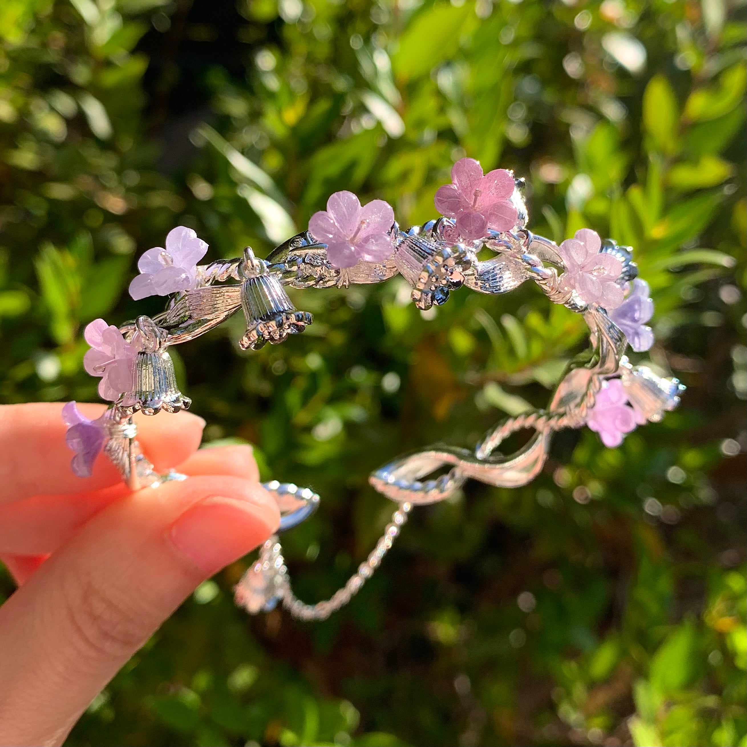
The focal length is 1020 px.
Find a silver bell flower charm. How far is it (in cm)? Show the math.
Pixel: (267, 305)
Opposite edges: (246, 248), (279, 342)
Size in pixels = √((279 − 246)² + (342 − 248)²) = 100 px
True size ≈ 1.1 cm
Depth = focal length × true size ÷ size in pixels = 1020 × 1.1 ÷ 100 = 11.2 cm
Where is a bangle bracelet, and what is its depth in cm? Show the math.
Pixel: (430, 279)
Opposite edges: (63, 409), (650, 306)
Size in pixels = √((650 − 63)² + (409 − 306)²) = 596 px
True size ≈ 7.2 cm
Depth = focal length × true size ÷ size in pixels = 1020 × 7.2 ÷ 596 = 12.3 cm
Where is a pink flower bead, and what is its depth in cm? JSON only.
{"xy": [354, 230], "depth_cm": 11.6}
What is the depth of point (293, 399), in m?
0.160
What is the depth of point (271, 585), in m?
0.158
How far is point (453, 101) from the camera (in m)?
0.165
